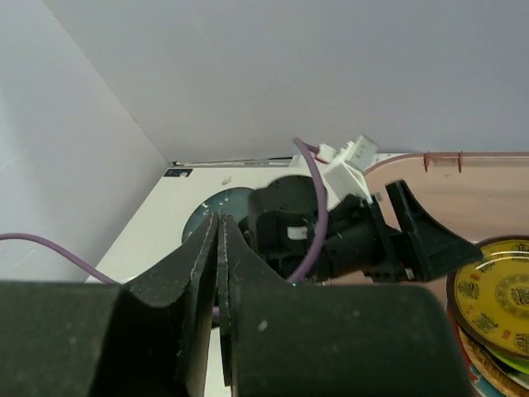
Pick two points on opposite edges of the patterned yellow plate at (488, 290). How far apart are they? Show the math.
True size ≈ 12.9 cm
Edges: (487, 241), (487, 346)
Apparent size = 346 - 241 = 105 px
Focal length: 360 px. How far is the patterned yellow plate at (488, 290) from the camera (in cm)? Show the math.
Distance from the camera = focal length × true size / apparent size = 360 × 12.9 / 105 = 44.2 cm
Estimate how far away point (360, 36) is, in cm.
61.7
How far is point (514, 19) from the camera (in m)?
0.505
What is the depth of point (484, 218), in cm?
55.2
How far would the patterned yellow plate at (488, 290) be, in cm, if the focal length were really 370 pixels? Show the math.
Distance from the camera = focal length × true size / apparent size = 370 × 12.9 / 105 = 45.5 cm
